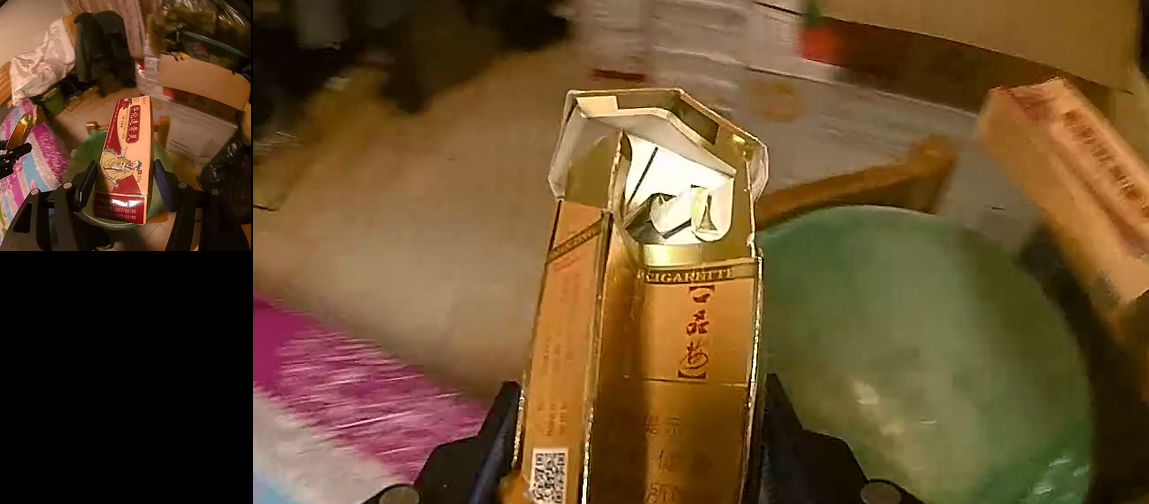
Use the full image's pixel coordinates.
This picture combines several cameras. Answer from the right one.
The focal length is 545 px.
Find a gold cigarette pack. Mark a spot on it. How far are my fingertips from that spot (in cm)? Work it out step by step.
Where the fingertips would meet: pixel (640, 405), depth ≈ 13.1 cm
Gold cigarette pack: pixel (651, 352), depth ≈ 10.0 cm
Ahead = object depth - fingertip depth = 10.0 - 13.1 = -3.1 cm
Right of the fingertips ≈ 0.2 cm
Down from the fingertips ≈ -1.8 cm
Distance = √(ahead² + right² + down²) = √((-3.1)² + 0.2² + (-1.8)²) = 3.6 cm
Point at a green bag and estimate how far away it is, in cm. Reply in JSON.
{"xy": [930, 362], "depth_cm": 35.3}
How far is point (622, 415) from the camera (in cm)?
9.4
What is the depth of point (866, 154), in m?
0.65
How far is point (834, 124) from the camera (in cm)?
63.0
